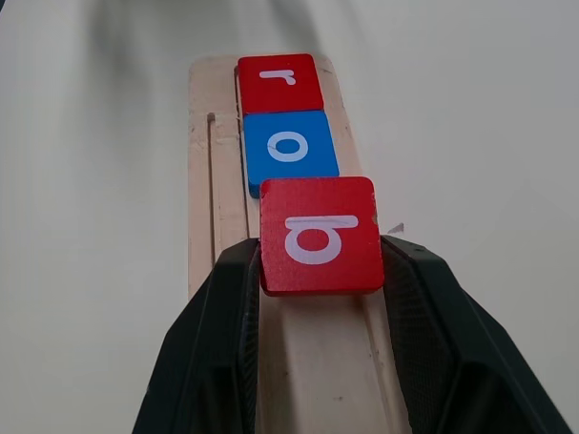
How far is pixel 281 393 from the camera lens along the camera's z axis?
97 millimetres

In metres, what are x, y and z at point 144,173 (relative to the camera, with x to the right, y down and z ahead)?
(-0.054, -0.016, 0.139)

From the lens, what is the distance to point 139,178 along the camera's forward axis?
0.14 m

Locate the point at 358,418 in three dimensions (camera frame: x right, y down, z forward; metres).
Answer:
(0.017, 0.050, 0.094)

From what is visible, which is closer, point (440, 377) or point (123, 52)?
point (440, 377)

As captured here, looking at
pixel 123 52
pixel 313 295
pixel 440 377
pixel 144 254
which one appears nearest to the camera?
pixel 440 377

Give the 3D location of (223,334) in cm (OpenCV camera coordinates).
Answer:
(-1.1, 2.0, 6.4)

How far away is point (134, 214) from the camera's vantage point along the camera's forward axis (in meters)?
0.13

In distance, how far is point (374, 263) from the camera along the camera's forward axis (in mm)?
92

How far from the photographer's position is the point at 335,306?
0.11m

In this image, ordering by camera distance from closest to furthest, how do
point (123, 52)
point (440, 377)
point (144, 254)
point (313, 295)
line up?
point (440, 377) → point (313, 295) → point (144, 254) → point (123, 52)

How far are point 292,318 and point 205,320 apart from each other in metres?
0.04

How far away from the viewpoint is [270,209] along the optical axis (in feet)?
0.32

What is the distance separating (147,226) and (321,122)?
0.233ft

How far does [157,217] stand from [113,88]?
0.07 m

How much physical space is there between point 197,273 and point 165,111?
7.5 centimetres

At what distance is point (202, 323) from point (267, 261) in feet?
0.09

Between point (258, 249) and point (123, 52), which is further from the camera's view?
point (123, 52)

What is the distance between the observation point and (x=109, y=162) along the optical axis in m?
0.14

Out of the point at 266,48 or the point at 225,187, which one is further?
the point at 266,48

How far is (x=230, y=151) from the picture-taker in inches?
5.19

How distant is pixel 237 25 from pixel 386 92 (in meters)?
0.08

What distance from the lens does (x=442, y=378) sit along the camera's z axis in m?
0.06
